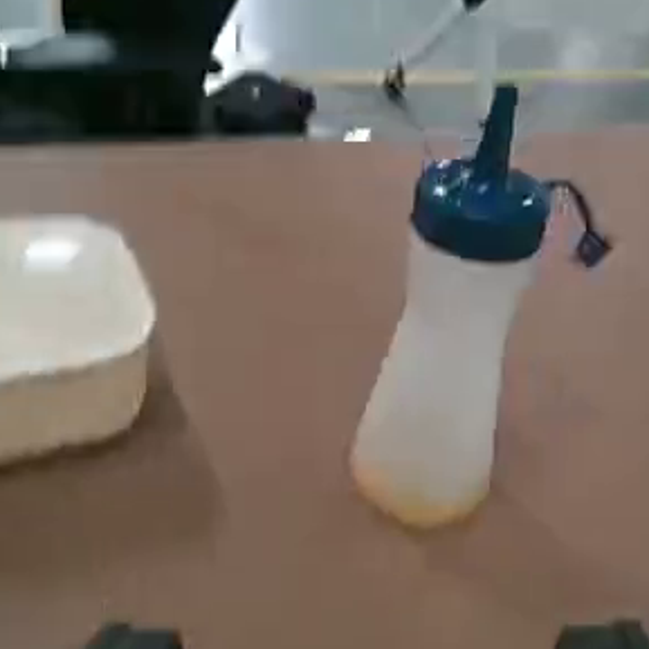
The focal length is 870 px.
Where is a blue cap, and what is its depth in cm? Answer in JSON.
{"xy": [481, 209], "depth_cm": 32.0}
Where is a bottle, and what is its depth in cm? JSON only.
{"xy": [421, 459], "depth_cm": 39.6}
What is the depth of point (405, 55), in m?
2.990
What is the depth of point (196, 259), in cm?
54.9
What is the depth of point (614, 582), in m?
0.398
